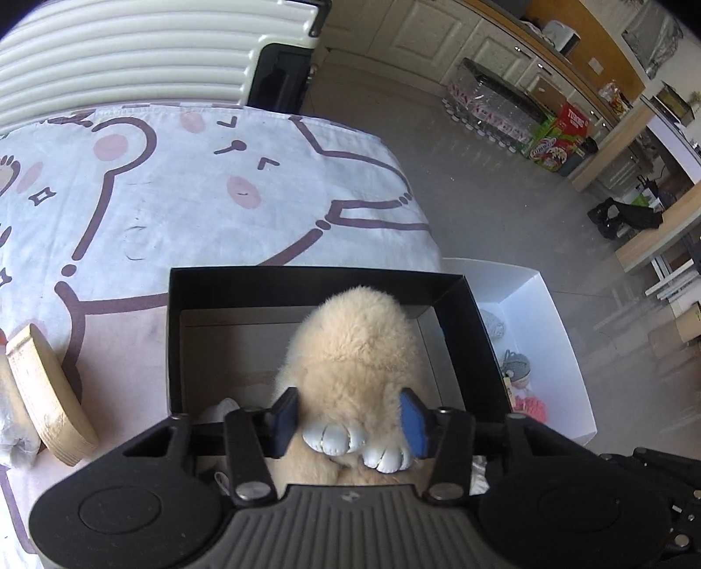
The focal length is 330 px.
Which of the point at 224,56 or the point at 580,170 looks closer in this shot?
the point at 224,56

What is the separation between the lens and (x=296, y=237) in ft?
0.933

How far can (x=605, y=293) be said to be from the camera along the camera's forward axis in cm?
95.1

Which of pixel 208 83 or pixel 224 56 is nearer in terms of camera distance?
pixel 224 56

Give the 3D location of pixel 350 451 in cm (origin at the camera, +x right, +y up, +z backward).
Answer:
(0.0, -6.1, -14.3)

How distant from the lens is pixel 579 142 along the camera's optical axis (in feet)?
3.744

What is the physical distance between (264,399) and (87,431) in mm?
121

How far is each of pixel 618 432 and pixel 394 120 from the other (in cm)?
114.6

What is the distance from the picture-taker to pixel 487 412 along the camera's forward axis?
0.214 meters

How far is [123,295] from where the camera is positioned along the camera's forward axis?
20.2 cm

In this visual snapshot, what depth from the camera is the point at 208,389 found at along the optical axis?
19.6 cm

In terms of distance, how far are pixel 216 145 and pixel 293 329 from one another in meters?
0.235

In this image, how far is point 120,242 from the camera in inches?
8.56

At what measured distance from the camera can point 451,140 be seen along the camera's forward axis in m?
0.968

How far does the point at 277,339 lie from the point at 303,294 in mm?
42

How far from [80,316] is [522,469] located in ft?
0.881

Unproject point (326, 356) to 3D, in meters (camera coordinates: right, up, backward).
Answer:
(-0.012, -0.019, -0.166)

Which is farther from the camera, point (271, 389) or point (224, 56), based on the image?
point (224, 56)

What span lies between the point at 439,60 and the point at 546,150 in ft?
2.143

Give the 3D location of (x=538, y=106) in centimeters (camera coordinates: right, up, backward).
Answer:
(83.0, 93.7, -103.0)

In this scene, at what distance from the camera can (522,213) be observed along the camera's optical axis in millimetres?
913

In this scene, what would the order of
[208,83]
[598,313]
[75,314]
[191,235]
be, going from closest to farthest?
[75,314]
[191,235]
[208,83]
[598,313]

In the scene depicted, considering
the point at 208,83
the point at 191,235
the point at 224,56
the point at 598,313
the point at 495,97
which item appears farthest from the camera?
the point at 495,97
